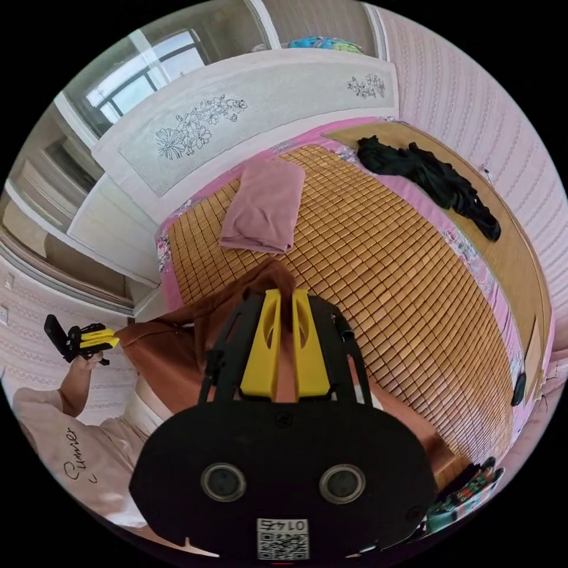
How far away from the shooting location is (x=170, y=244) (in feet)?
1.82

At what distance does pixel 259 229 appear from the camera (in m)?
0.44

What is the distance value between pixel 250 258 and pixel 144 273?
1.00 meters

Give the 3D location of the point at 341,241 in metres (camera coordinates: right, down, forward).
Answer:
(0.151, -0.132, 0.427)

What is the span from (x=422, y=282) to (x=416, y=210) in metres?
0.27

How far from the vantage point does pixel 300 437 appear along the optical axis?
0.128ft

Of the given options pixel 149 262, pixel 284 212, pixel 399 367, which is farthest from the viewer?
pixel 149 262

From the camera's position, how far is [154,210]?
1.812ft

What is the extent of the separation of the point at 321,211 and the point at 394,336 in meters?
0.40

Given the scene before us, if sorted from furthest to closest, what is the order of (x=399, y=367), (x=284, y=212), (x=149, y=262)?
(x=149, y=262)
(x=284, y=212)
(x=399, y=367)

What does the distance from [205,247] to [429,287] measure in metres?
0.69

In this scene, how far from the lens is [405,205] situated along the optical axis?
43.4 centimetres

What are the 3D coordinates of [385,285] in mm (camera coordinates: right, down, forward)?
(251, -11, 373)

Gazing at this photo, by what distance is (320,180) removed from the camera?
1.680ft

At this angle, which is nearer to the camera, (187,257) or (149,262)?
(187,257)

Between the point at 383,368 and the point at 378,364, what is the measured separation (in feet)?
0.05

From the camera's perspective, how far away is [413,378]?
29.6 cm

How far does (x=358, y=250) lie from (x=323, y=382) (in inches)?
16.48

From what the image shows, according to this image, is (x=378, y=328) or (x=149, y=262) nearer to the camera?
(x=378, y=328)

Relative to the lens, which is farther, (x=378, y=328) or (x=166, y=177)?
(x=166, y=177)

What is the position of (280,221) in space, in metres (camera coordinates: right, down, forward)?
(-0.015, -0.186, 0.433)

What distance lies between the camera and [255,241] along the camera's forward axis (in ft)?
1.48

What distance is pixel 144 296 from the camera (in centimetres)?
114.9
